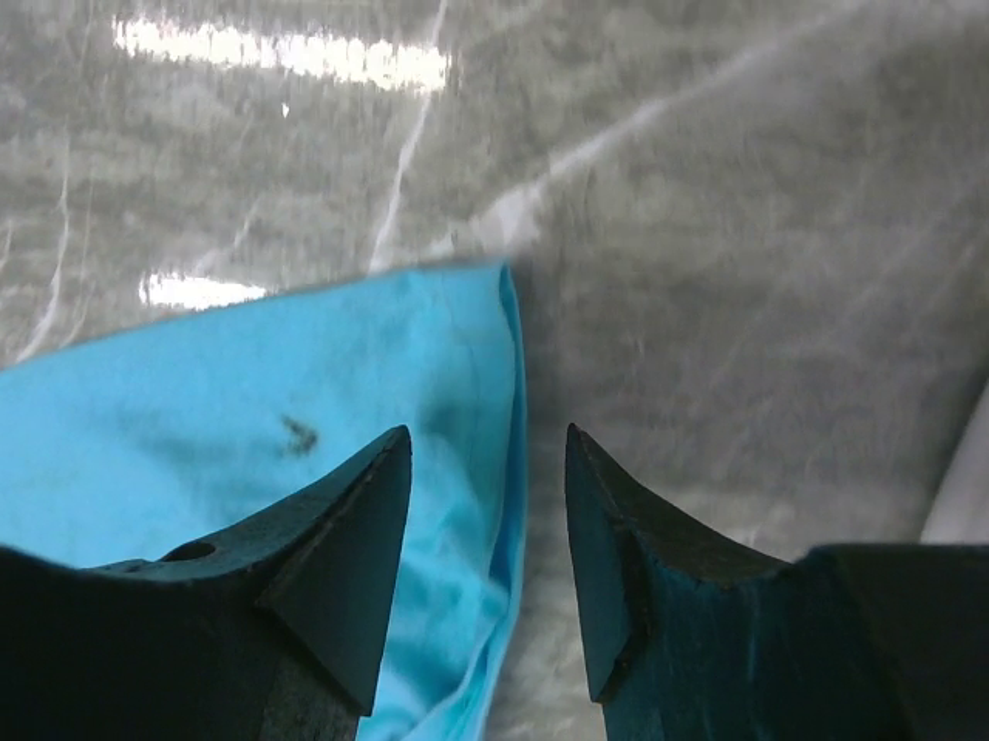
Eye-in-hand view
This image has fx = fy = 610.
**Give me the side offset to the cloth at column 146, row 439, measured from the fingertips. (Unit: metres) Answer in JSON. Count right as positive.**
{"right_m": -0.097}

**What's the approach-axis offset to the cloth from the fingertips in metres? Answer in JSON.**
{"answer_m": 0.012}

